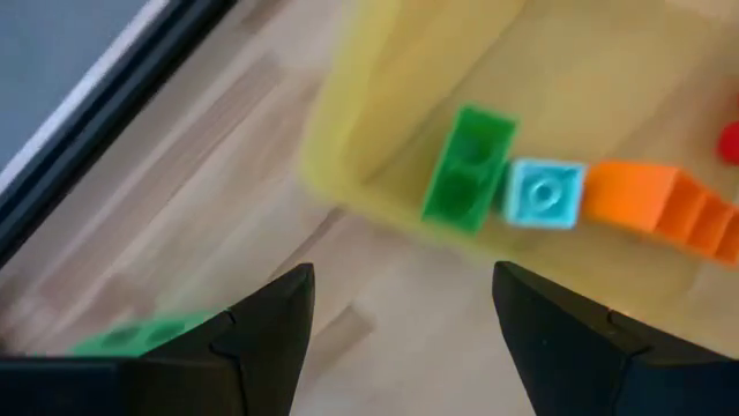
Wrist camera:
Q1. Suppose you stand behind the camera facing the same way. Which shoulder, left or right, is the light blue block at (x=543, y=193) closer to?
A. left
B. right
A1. B. right

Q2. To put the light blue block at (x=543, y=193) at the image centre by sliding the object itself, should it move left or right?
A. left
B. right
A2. A. left

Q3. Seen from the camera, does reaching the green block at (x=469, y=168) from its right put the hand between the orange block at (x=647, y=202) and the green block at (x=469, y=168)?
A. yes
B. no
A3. A. yes

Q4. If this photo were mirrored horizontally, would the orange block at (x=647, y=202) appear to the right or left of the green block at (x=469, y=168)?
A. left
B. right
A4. A. left

